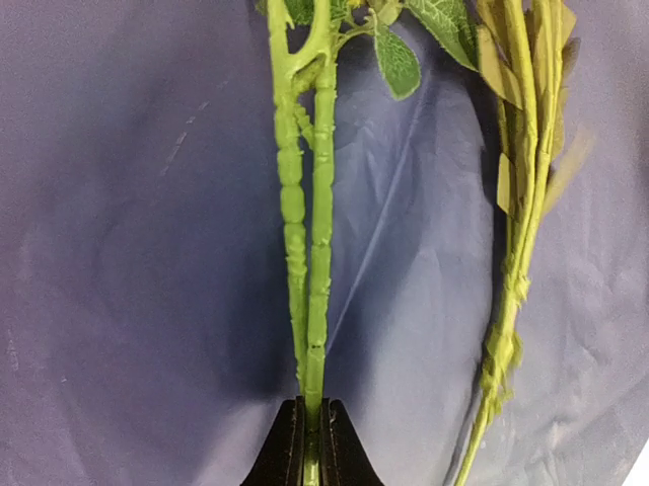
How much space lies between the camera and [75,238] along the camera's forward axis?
0.100m

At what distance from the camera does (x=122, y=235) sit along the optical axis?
0.102 m

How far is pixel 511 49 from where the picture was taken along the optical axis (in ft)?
0.282

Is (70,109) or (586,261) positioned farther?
(586,261)

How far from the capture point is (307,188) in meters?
0.095

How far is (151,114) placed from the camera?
10.1cm

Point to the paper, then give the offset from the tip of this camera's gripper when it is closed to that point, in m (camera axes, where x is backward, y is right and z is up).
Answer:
(122,203), offset (-0.008, -0.064, 0.063)

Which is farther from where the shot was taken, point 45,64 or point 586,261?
point 586,261

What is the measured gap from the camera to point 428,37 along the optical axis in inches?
4.09

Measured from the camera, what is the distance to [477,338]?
0.381 feet

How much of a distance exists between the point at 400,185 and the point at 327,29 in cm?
5.4

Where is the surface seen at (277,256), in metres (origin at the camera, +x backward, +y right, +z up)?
(-0.107, -0.012, -0.006)

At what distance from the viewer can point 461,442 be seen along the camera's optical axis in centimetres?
11.8

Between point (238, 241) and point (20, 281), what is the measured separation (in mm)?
91

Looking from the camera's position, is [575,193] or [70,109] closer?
[70,109]

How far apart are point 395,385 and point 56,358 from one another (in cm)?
12.9

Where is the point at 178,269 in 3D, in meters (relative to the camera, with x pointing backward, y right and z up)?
(-0.104, -0.044, -0.011)

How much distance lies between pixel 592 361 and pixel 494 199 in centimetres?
10.5
